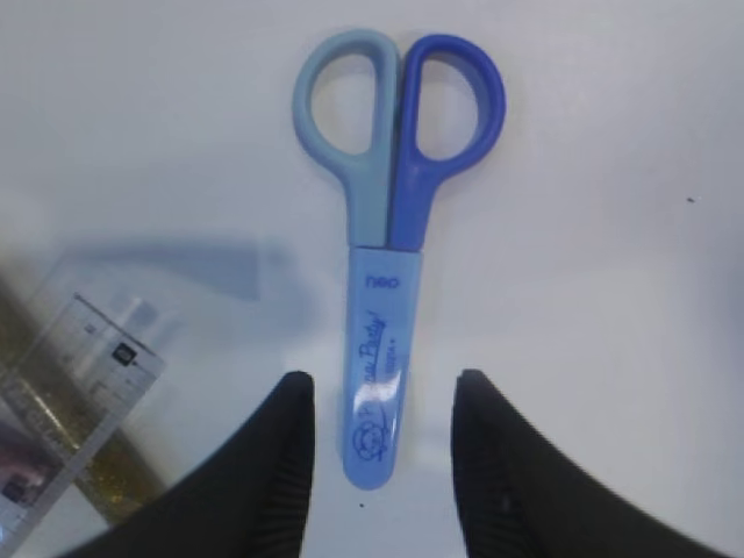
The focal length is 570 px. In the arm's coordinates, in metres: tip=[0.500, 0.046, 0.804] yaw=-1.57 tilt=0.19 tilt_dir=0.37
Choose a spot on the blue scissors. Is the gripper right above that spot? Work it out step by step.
Blue scissors: pixel (391, 220)
Going straight down, the gripper lands at: (391, 365)
Gap right in the image ≈ -0.001 m
Gap up in the image ≈ 0.039 m
Image right, in the arm's axes = (cos(yaw), sin(yaw)) = (cos(-1.57), sin(-1.57)) = (0.001, -1.000)
Image up, in the arm's axes = (-sin(yaw), cos(yaw)) = (1.000, 0.001)
Move = gap right · image right + gap up · image up = -0.001 · (0.001, -1.000) + 0.039 · (1.000, 0.001) = (0.039, 0.001) m
New position = tip + move = (0.500, 0.046) + (0.039, 0.001) = (0.539, 0.047) m
Distance to move = √(0.039² + 0.001²) = 0.039 m
Lined up (within 0.02 m)? 0.039 ≥ 0.02, so no
